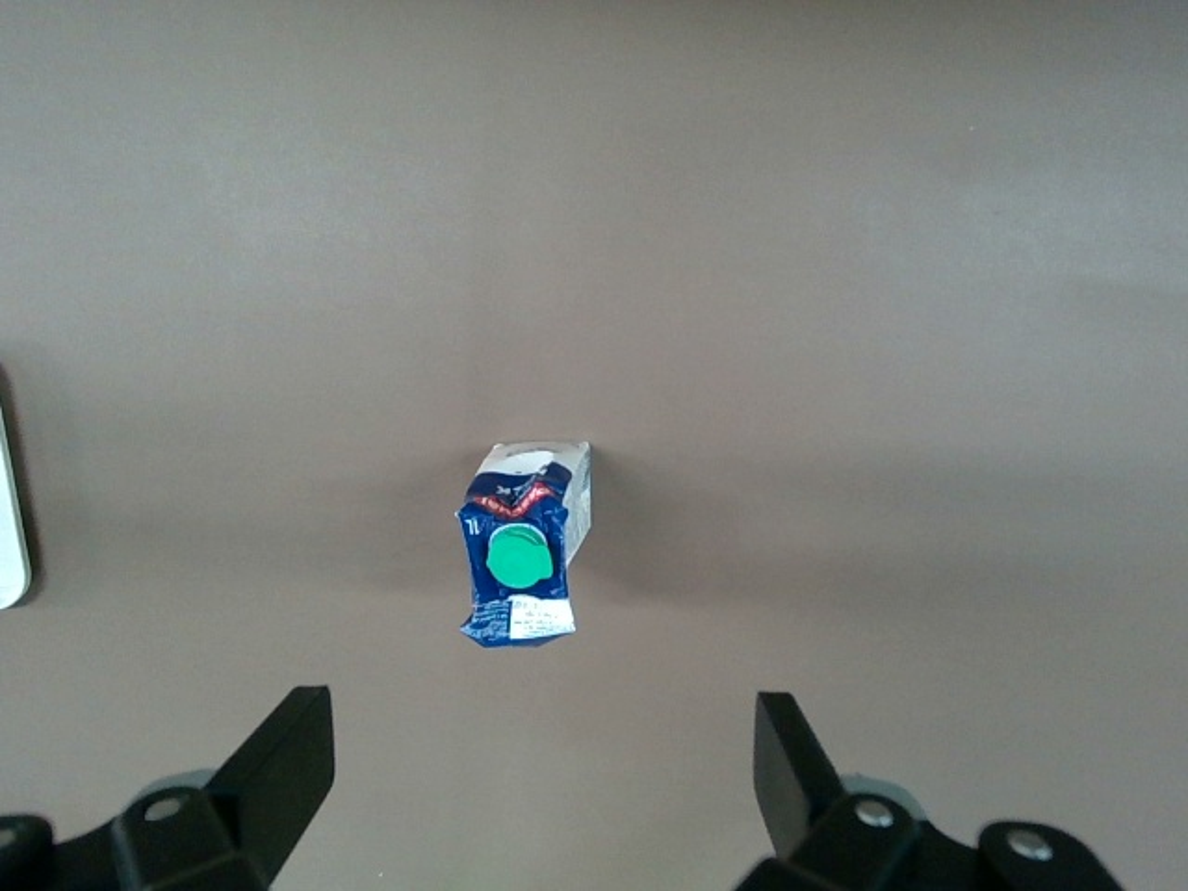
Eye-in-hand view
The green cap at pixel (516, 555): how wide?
3.4 centimeters.
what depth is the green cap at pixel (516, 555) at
37.4 centimeters.
